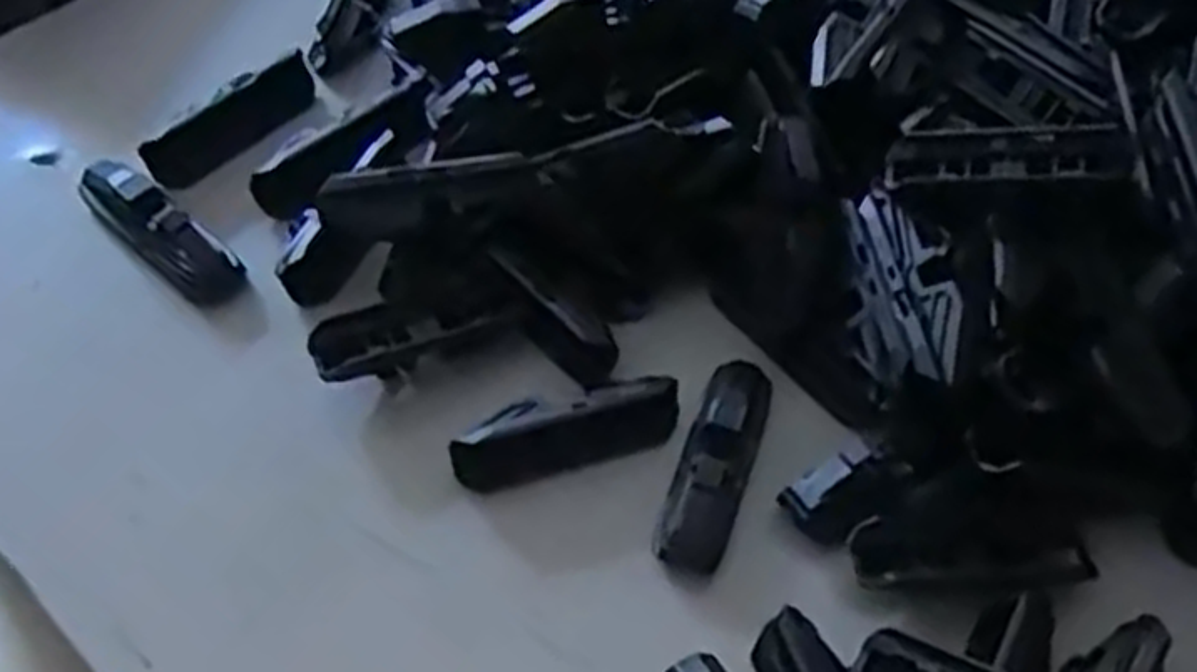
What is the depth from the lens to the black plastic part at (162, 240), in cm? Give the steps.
Edges: (88, 166), (232, 295)
True span across the line of sight ≈ 6.6 cm
Apparent span = √((232 - 88)² + (295 - 166)²) = 193 px
Focal length ≈ 1170 px
Distance from the camera = focal length × true span / apparent span = 1170 × 6.6 / 193 = 40.0 cm
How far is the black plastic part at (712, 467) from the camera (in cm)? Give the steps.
Edges: (749, 362), (680, 569)
True span across the line of sight ≈ 6.7 cm
Apparent span = √((749 - 680)² + (569 - 362)²) = 218 px
Distance from the camera = focal length × true span / apparent span = 1170 × 6.7 / 218 = 36.0 cm
